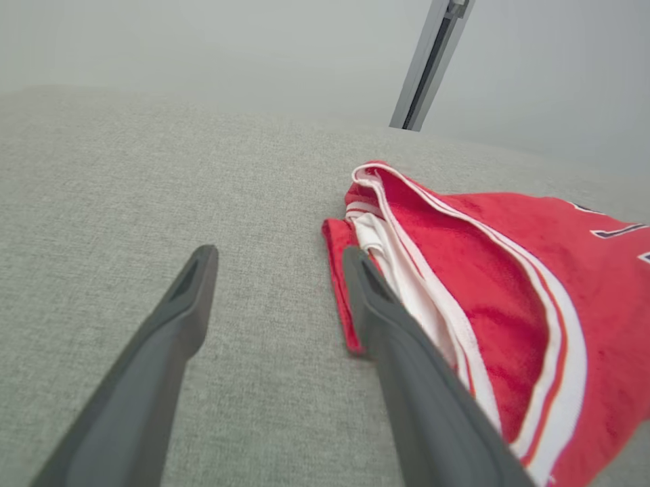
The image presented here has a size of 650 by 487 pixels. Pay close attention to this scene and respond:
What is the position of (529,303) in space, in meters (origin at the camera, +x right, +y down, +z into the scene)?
(0.097, 0.028, 0.167)

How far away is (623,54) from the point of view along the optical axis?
635mm

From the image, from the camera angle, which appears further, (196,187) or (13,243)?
(196,187)

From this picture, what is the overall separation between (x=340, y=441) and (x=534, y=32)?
2.502ft

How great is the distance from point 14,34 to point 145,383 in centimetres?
84.4

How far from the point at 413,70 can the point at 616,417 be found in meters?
0.66

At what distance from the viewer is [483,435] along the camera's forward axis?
5.8cm

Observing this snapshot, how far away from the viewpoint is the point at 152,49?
57.7 centimetres

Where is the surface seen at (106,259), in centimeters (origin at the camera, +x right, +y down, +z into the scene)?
(-11.8, 0.9, 16.9)

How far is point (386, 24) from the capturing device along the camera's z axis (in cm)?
58.7

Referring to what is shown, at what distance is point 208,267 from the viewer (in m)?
0.09

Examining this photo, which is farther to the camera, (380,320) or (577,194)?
(577,194)

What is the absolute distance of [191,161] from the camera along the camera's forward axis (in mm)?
253

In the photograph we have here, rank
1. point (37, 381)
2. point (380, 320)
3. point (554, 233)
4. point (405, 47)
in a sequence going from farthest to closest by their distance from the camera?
1. point (405, 47)
2. point (554, 233)
3. point (37, 381)
4. point (380, 320)

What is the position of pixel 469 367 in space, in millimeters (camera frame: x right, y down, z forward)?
(60, 52, 146)

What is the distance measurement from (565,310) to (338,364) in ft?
0.34

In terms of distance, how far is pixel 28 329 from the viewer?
0.13m

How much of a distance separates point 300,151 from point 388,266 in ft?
0.54

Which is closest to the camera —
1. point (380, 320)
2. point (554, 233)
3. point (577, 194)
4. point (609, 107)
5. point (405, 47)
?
point (380, 320)

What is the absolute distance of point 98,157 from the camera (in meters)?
0.24

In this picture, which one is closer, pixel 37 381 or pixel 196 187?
pixel 37 381

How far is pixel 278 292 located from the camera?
176mm

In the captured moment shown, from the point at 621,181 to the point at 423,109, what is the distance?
0.41 meters
